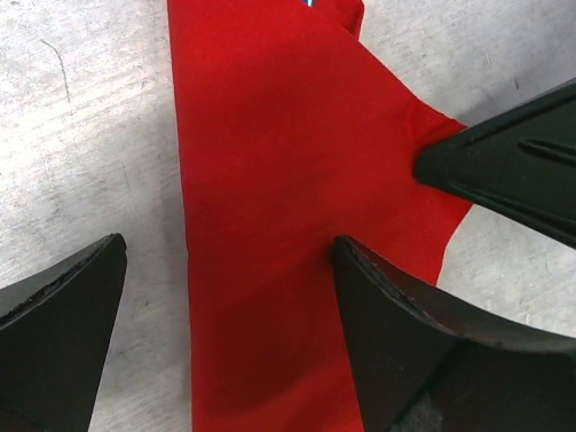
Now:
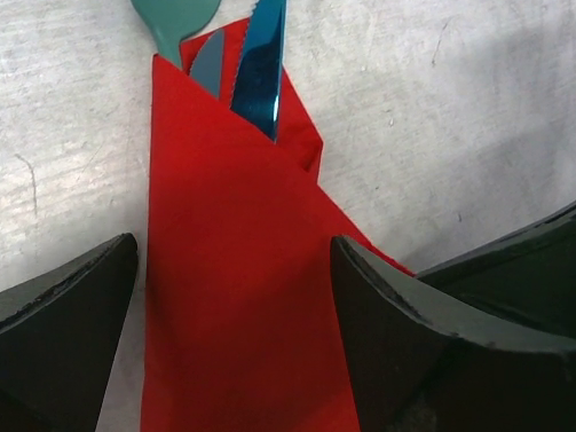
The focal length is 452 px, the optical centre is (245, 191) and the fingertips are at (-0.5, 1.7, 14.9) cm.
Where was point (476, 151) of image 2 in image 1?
[541, 8]
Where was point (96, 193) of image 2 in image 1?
[127, 75]
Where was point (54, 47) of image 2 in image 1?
out of view
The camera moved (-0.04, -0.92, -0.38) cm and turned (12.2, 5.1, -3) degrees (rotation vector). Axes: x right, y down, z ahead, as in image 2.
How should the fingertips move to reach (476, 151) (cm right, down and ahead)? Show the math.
In image 1: (541, 8)
Lens distortion: small, but there's too little parallax to triangulate reliably
Depth ≈ 20.1 cm
Right of the camera = (x − centre x) × depth ÷ focal length = (476 − 245) × 20.1 ÷ 452 = 10.3 cm
Down from the camera = (y − centre y) × depth ÷ focal length = (151 − 191) × 20.1 ÷ 452 = -1.8 cm
From the fingertips = (right, down, depth) − fingertips = (10.3, -1.8, 20.1) − (-0.5, 1.7, 14.9) = (10.8, -3.5, 5.2) cm
Between the fingers? no
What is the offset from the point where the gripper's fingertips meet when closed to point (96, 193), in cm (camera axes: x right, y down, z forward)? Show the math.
In image 1: (127, 75)
Lens distortion: small
With the camera's turn undone = (127, 75) rotated by (-12.2, -5.1, 3) degrees = (91, 165)
Parallax in y = 165 − 193 = -28 px
Pixels from centre = 165 − 191 = -26 px
Depth = (focal length × move down − pixels from centre × move ahead) ÷ parallax = (452 × (-0.92) − (-26) × (-0.38)) ÷ (-28) = (-415.84 − 9.88) ÷ (-28) = -425.72 ÷ (-28) = 15.2 cm
Right of the camera = (x − centre x) × depth ÷ focal length = (96 − 245) × 15.2 ÷ 452 = -5.0 cm
Down from the camera = (y − centre y) × depth ÷ focal length = (193 − 191) × 15.2 ÷ 452 = 0.1 cm
From the fingertips = (right, down, depth) − fingertips = (-5.0, 0.1, 15.2) − (-0.5, 1.7, 14.9) = (-4.5, -1.6, 0.3) cm
Between the fingers? maybe
